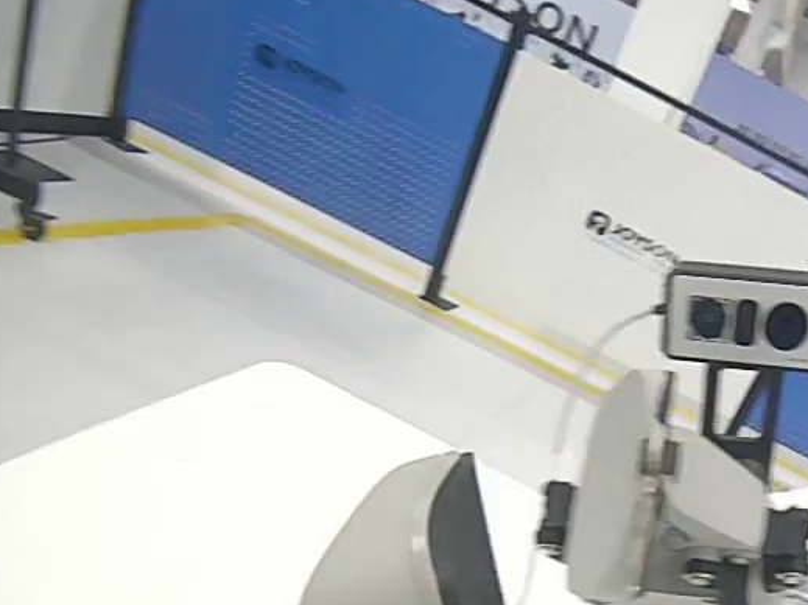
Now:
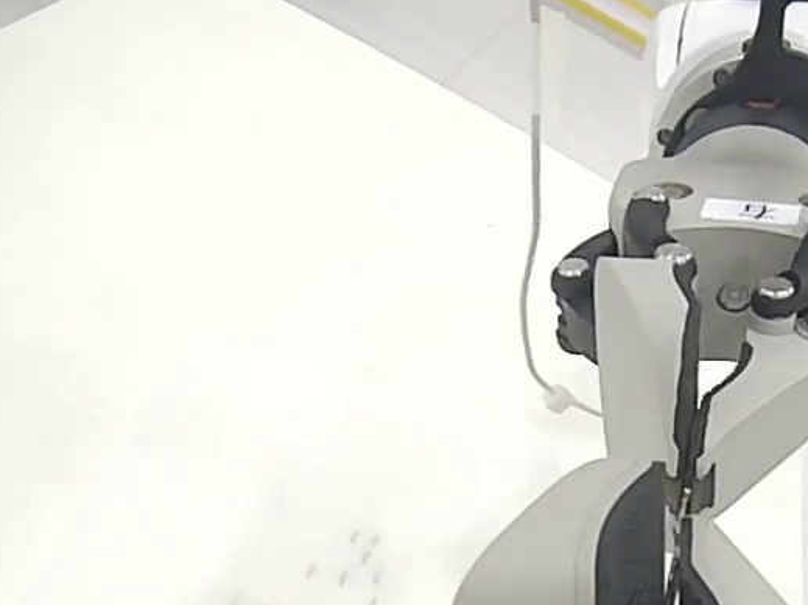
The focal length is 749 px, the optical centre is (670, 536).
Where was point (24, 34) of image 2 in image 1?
[149, 418]
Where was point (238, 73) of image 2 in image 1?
[315, 451]
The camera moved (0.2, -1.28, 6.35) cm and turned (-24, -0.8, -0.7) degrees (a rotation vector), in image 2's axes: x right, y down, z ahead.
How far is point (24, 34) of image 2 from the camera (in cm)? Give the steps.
Match in image 1: (149, 418)
Lens distortion: too large to triangulate
Depth by eye ≈ 43.4 cm
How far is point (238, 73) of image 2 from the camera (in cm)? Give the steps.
Match in image 1: (315, 451)
Lens distortion: too large to triangulate
Depth by eye ≈ 50.9 cm
